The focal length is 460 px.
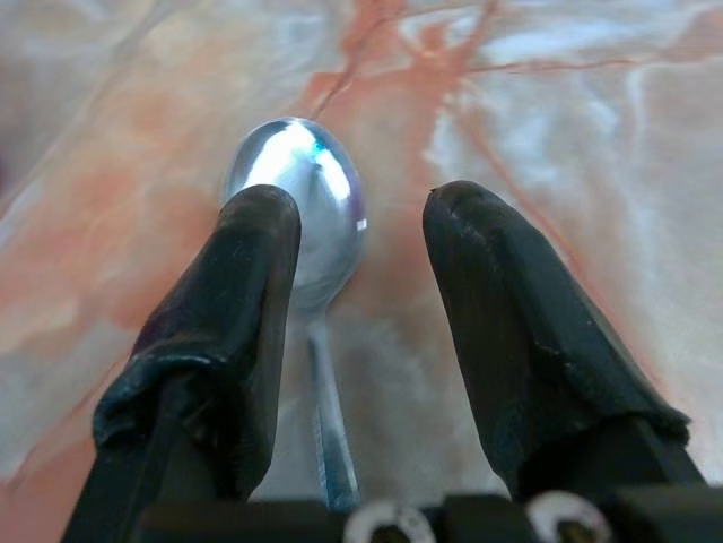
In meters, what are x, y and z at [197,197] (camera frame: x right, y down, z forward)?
(-0.054, -0.023, 0.155)

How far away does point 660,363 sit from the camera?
114mm

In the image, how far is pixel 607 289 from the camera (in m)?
0.126

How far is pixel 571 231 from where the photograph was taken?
0.451ft

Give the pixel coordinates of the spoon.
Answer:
[304,216]

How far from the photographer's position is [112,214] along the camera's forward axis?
15.6 centimetres

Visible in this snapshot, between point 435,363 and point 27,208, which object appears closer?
point 435,363

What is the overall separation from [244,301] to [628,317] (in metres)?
0.108

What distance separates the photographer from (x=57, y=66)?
21.0cm

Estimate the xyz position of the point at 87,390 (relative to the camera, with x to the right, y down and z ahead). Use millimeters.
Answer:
(-72, 33, 122)

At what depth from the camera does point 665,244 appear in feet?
0.435

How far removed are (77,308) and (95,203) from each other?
43mm

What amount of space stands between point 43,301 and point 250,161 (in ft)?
0.255

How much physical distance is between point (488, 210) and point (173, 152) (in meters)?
0.134

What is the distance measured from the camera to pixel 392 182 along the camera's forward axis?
0.493 feet

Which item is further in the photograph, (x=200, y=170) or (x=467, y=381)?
(x=200, y=170)

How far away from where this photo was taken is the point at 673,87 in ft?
0.559

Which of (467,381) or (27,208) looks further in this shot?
(27,208)
